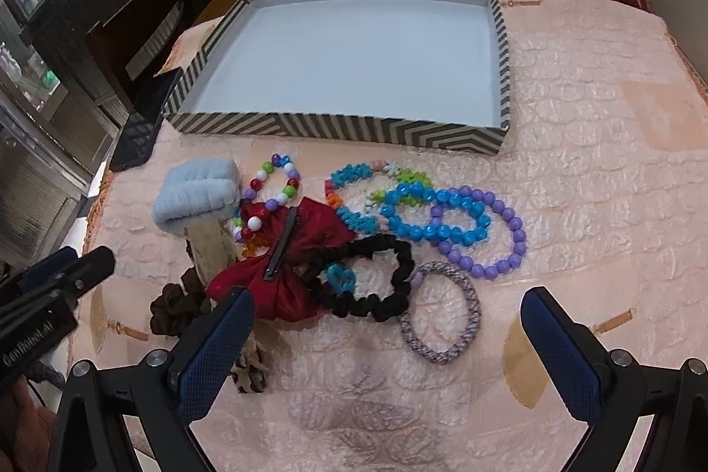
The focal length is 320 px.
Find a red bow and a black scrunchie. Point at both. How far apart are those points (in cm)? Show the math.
Red bow: at (282, 297), depth ≈ 17.4 cm
Black scrunchie: at (345, 304), depth ≈ 18.0 cm
Difference across the image ≈ 3.7 cm
Depth difference = 18.0 - 17.4 = 0.6 cm
Distance = √(difference across the image² + depth difference²) = √(3.7² + 0.6²) = 3.7 cm
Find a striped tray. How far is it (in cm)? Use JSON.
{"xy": [484, 140], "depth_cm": 21.8}
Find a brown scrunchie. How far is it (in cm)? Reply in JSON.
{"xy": [177, 306], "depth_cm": 18.2}
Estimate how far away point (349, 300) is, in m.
0.179
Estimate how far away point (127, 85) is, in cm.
37.8
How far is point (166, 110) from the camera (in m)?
0.262
